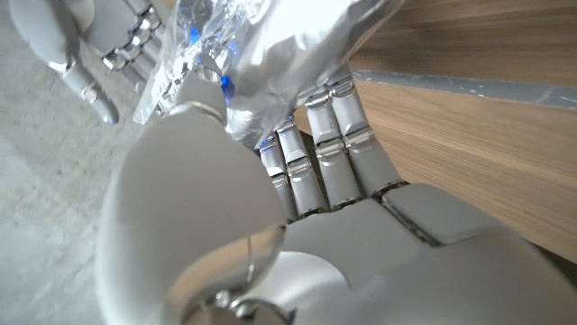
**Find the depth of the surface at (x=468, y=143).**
235 mm.

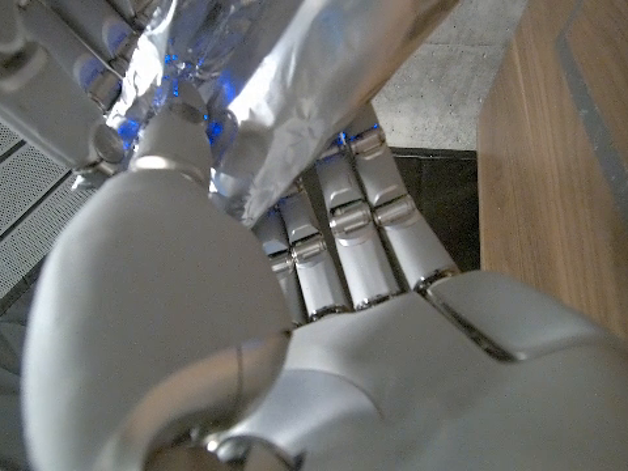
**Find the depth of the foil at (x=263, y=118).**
98 mm.

